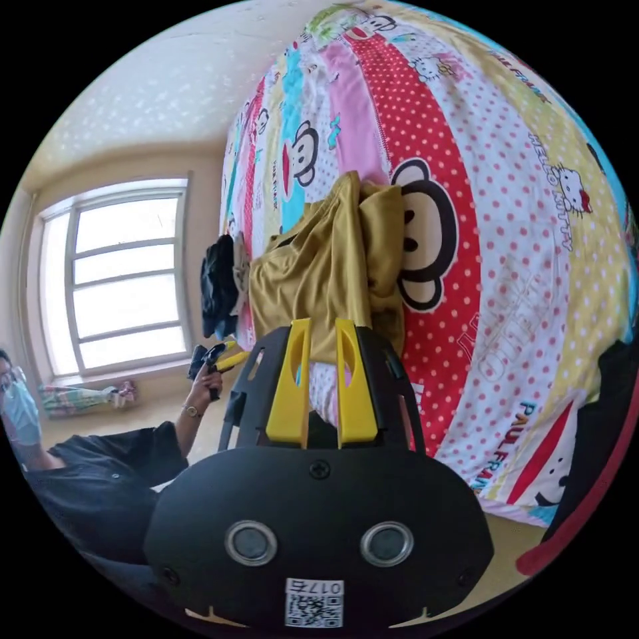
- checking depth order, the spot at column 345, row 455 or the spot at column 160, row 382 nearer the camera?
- The spot at column 345, row 455.
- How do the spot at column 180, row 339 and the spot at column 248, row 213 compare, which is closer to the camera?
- The spot at column 248, row 213.
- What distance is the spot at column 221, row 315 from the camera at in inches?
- Approximately 32.0 inches.
